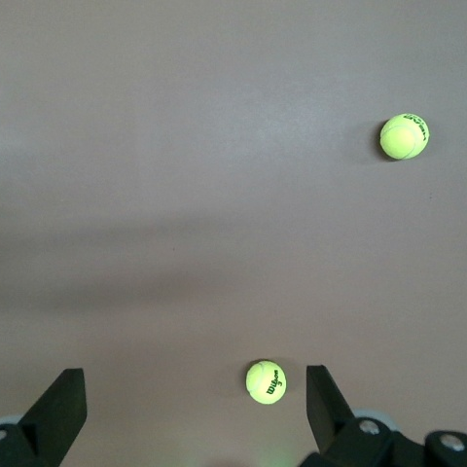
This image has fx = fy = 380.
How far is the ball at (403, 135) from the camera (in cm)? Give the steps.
True size: about 6.6 cm
Opposite edges: (389, 120), (420, 152)
Apparent size = sqrt((420 - 389)^2 + (152 - 120)^2) = 45 px
Depth = focal length * true size / apparent size = 380 * 6.6 / 45 = 55.7 cm
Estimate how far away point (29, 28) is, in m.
0.569
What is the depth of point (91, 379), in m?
0.678
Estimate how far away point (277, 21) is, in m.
0.566
